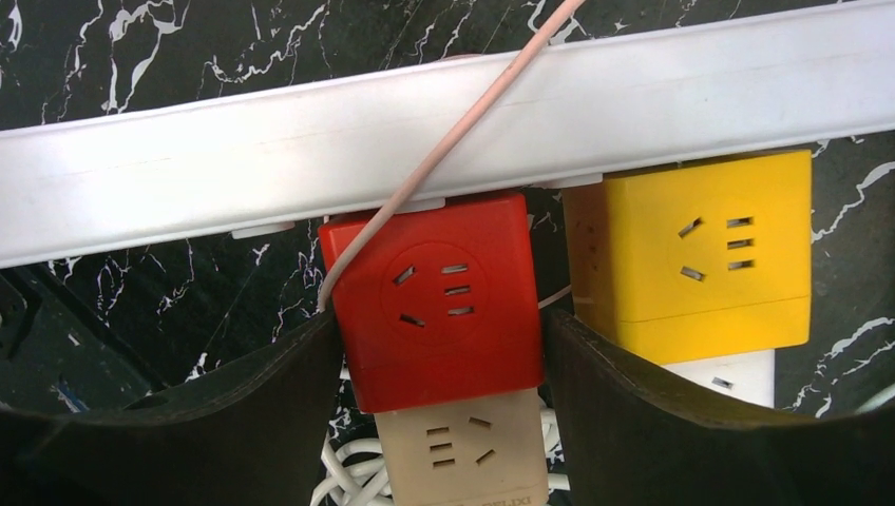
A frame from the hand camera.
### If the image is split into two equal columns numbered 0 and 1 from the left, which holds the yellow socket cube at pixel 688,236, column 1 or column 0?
Column 1

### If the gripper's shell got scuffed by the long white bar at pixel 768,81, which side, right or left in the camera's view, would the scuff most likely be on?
Right

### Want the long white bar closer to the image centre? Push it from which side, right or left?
Right

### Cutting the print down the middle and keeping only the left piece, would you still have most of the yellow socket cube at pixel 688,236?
No

